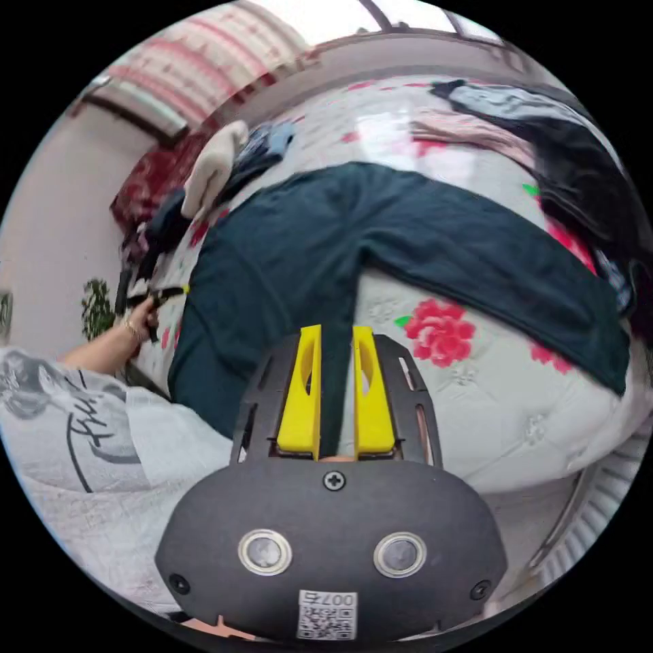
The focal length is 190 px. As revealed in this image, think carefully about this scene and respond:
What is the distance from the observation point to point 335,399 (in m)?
0.260

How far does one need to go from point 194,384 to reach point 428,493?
548 mm

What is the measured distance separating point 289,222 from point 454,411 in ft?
1.508

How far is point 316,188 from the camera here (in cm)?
37.6

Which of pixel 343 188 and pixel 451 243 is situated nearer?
pixel 451 243

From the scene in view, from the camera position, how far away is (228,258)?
18.05 inches

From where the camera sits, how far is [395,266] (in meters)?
0.261

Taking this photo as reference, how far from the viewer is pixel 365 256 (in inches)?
11.37

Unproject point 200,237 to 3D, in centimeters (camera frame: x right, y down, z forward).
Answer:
(-55.5, -42.2, 67.4)

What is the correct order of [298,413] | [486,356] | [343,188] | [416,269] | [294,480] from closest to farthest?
1. [294,480]
2. [298,413]
3. [486,356]
4. [416,269]
5. [343,188]

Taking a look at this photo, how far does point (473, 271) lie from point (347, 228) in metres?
0.215

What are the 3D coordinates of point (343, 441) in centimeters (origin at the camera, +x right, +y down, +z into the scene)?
(2.4, 15.0, 24.2)

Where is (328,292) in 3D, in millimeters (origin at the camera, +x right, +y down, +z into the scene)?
(3, -66, 298)

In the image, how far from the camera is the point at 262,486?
0.139ft

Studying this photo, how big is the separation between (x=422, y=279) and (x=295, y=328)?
20.9 cm

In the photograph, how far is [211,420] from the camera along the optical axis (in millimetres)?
382

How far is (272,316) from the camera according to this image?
339 mm

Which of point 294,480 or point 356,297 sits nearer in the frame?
point 294,480

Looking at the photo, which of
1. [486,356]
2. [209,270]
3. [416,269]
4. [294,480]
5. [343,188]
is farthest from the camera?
[209,270]

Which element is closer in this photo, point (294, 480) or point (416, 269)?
point (294, 480)

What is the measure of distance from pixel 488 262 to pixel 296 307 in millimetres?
311

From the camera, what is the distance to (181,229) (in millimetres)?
802

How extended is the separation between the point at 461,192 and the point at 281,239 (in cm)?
37.0
